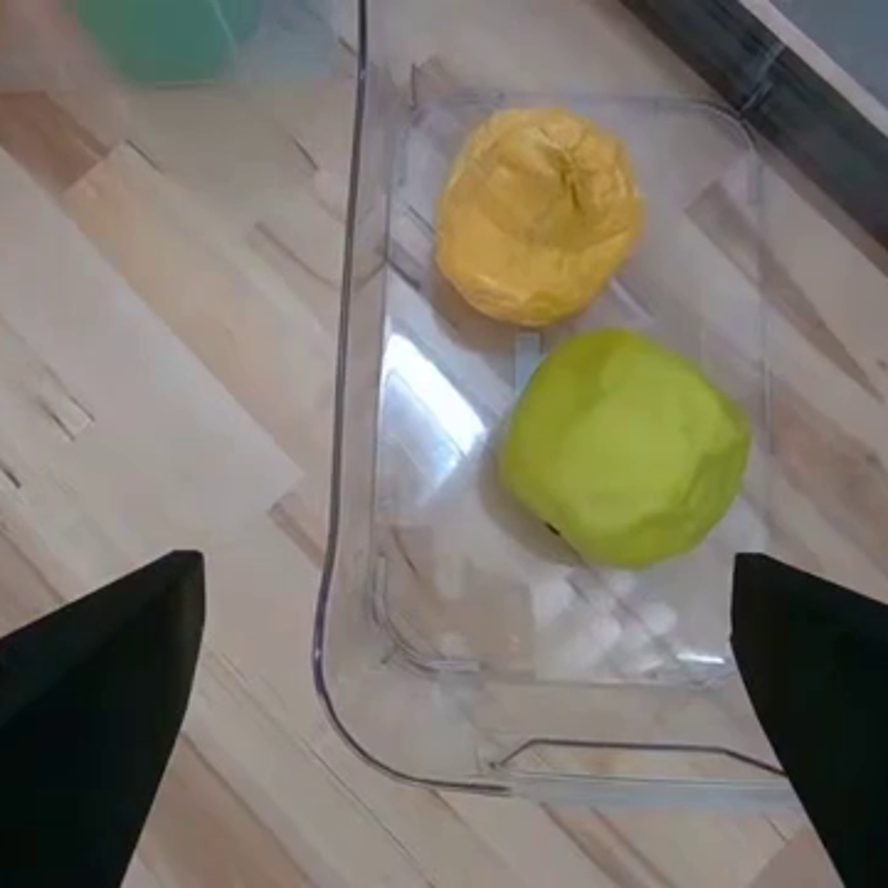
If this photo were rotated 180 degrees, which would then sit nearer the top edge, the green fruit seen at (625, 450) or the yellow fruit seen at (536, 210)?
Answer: the green fruit
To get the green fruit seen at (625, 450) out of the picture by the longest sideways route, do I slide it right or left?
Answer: left
